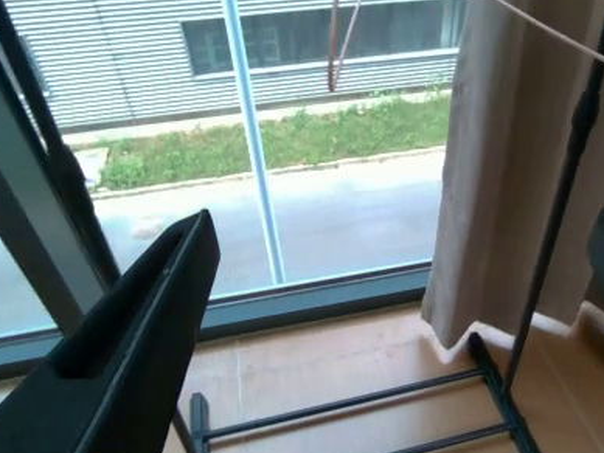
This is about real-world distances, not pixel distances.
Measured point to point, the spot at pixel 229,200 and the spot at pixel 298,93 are 0.4 meters apart.
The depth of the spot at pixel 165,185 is 1.4 meters.
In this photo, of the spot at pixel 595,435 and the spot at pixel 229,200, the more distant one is the spot at pixel 229,200.
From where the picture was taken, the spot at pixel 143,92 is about 1.2 meters away.
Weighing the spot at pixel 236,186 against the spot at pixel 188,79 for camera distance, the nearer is the spot at pixel 188,79.
